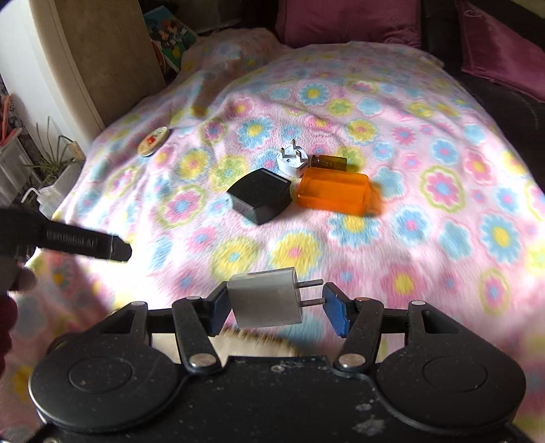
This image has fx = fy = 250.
The surface at [411, 37] to the surface at [147, 96], how far? Answer in a sentence.
Between the surface at [411, 37] and the surface at [147, 96], the distance is 40.7 in.

Compare the depth of the surface at [435, 299] and the surface at [468, 202]; which is closer to the camera? Answer in a sentence.
Between the surface at [468, 202] and the surface at [435, 299], the nearer to the camera turns out to be the surface at [435, 299].

Quick check: how far is the surface at [192, 368] from the surface at [226, 163]? Answer in a sentence.
In the real scene, the surface at [192, 368] and the surface at [226, 163] are separated by 14.2 in, point to point.

